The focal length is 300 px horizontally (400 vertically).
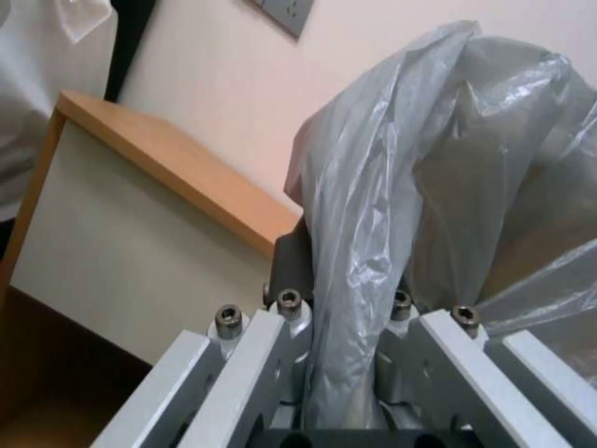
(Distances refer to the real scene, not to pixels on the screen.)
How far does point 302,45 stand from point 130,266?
0.475m

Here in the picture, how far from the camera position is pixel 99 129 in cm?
28.3

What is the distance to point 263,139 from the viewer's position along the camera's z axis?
2.108 ft

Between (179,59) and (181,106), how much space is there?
6.8cm

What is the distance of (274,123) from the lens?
64.1 centimetres

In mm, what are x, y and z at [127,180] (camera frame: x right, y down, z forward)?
(-170, -33, 300)

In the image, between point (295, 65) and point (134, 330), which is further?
point (295, 65)

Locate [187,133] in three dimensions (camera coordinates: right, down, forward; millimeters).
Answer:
(-228, -140, 624)

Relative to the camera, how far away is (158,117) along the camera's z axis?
0.612 m

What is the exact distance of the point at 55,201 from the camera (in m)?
0.298

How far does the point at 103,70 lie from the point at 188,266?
1.183ft

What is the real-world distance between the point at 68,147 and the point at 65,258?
0.276 ft

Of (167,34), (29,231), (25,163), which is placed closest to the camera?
(29,231)

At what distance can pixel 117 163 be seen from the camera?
0.973 feet

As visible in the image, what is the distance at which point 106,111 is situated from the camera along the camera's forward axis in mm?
327

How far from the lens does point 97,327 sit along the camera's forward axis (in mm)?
318

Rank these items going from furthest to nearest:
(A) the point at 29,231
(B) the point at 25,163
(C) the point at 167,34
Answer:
(C) the point at 167,34 → (B) the point at 25,163 → (A) the point at 29,231

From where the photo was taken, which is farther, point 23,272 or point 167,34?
point 167,34

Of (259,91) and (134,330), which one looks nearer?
(134,330)

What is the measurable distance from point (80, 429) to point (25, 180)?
296 mm

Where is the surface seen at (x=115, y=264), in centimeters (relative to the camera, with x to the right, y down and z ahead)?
(-18.8, 3.1, 31.1)

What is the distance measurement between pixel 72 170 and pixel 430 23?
0.676 m

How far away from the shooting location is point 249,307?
1.089 feet
